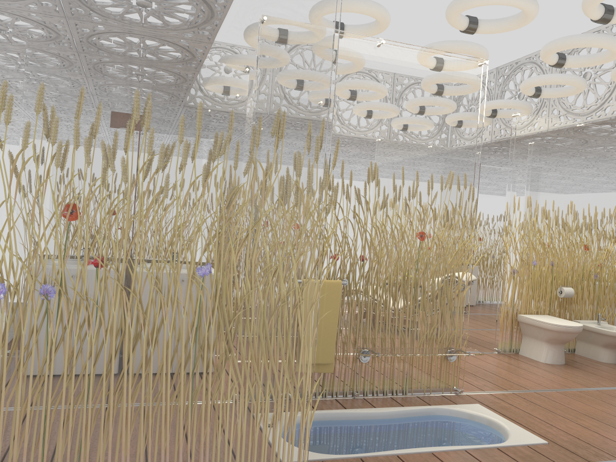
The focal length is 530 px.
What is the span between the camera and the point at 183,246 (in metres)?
2.22

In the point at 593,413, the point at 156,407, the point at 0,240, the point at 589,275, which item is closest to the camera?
the point at 0,240

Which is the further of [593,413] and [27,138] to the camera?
[593,413]

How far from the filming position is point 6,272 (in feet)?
6.63

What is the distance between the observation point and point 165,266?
2.20 meters

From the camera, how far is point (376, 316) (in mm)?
3895

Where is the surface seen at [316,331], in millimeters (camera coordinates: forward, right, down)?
(2418, 40, 454)

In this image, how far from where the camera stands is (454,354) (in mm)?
3827

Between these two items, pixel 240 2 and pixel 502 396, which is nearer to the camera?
pixel 240 2

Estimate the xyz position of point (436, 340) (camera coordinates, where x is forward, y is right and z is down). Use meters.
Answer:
(4.06, 0.98, 0.83)

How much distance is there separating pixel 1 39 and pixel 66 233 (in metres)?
0.76

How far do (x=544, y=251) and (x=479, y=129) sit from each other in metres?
2.42

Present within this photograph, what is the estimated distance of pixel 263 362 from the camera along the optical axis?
7.70 feet

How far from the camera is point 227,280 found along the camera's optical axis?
228 centimetres

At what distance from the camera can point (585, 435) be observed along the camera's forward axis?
11.4ft

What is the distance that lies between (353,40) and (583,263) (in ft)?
13.2

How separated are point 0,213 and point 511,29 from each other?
413 centimetres

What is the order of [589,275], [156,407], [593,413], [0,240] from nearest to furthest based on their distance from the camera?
1. [0,240]
2. [156,407]
3. [593,413]
4. [589,275]

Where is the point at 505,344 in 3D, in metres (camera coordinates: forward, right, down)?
(5.77, 2.13, 1.23)

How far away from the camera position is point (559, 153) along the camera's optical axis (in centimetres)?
591

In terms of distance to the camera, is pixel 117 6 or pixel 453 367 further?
pixel 453 367

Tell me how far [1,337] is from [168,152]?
0.95m

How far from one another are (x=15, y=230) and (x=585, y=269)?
233 inches
